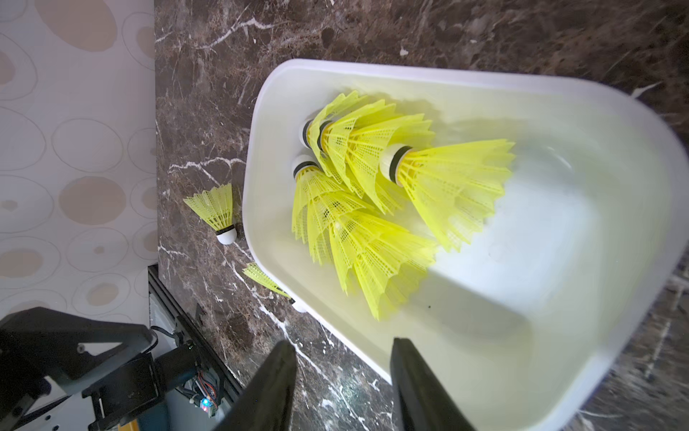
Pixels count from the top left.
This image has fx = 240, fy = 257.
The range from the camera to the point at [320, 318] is 7.0 in.
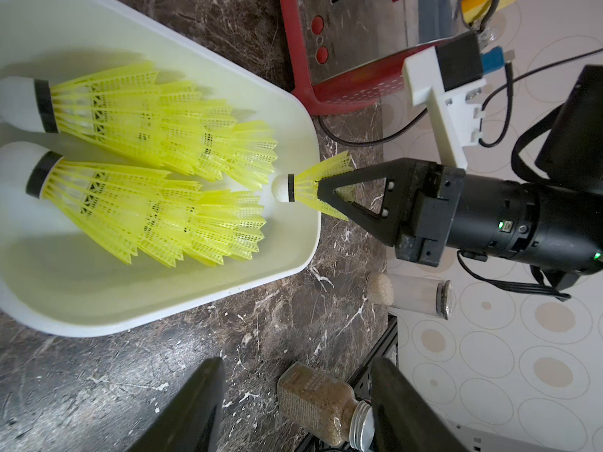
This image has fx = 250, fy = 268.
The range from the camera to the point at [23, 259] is 5.7 in.
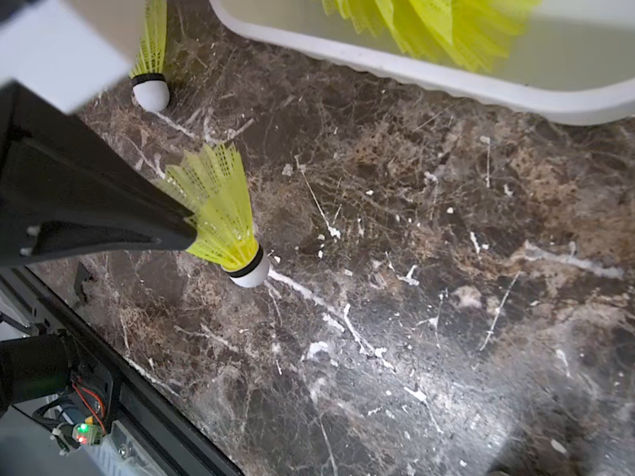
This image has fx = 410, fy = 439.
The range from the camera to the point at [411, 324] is 8.9 in.
